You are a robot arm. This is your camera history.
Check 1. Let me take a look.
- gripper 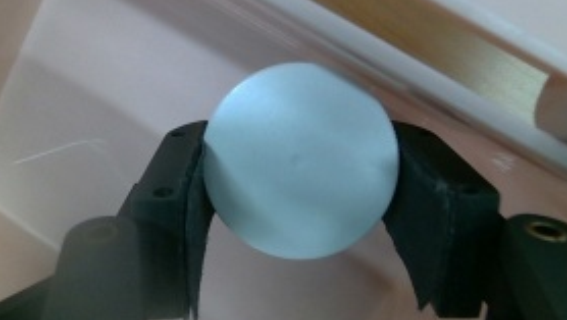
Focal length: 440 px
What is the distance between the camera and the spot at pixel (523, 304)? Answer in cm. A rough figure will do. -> 6
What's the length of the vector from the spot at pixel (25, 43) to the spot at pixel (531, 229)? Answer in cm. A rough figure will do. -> 22
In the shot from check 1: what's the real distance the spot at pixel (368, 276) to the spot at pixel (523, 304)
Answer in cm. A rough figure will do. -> 14
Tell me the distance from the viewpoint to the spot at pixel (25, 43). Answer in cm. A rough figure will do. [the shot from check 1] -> 20
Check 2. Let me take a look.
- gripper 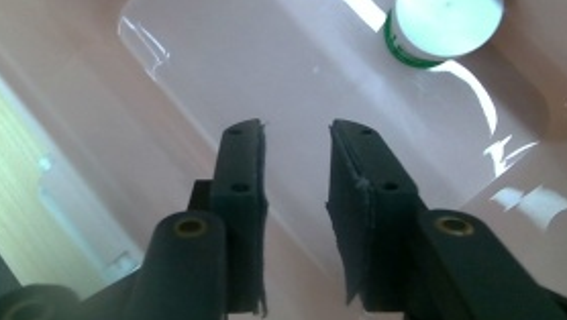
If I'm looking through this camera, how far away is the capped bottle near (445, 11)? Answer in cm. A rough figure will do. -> 17
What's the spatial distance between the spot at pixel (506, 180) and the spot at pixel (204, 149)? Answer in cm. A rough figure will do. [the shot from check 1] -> 15
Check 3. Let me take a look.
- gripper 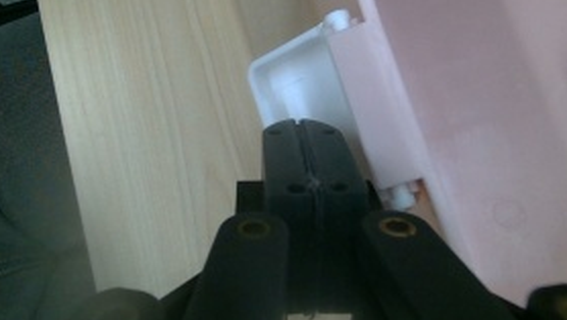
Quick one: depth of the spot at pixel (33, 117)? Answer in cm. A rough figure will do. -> 30
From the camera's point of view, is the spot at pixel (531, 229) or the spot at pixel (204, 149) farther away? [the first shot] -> spot at pixel (204, 149)
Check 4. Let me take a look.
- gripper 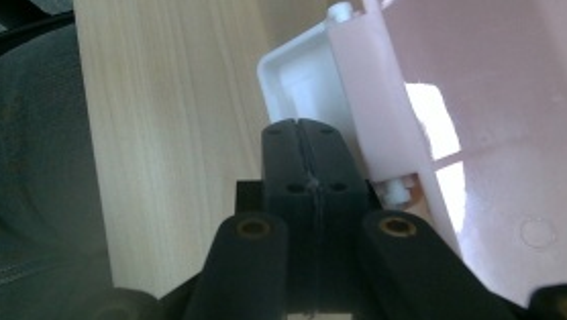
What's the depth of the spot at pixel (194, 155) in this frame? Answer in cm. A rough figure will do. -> 23
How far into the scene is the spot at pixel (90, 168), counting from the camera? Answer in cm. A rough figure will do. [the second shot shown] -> 13
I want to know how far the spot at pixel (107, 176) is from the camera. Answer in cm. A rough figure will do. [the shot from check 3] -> 23
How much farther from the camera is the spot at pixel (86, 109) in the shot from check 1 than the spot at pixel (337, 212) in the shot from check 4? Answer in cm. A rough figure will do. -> 12
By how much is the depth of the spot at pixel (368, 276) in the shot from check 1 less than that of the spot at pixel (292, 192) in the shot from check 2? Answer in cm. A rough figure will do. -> 4
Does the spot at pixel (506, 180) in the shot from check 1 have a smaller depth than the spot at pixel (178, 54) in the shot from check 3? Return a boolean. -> true
